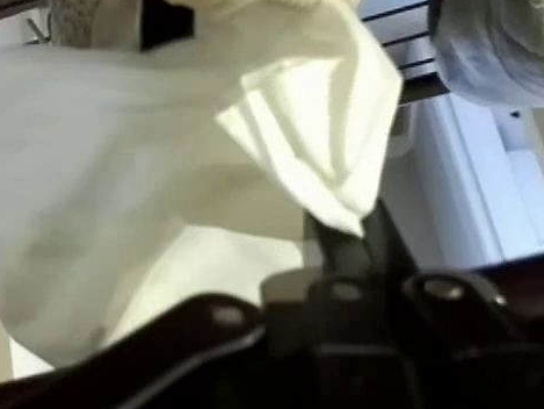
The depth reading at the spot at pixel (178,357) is 0.110 m.
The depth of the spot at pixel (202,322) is 0.118 m.
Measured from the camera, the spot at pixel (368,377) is 0.101 m away.
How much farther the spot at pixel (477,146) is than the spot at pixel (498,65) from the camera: 1.854 m.
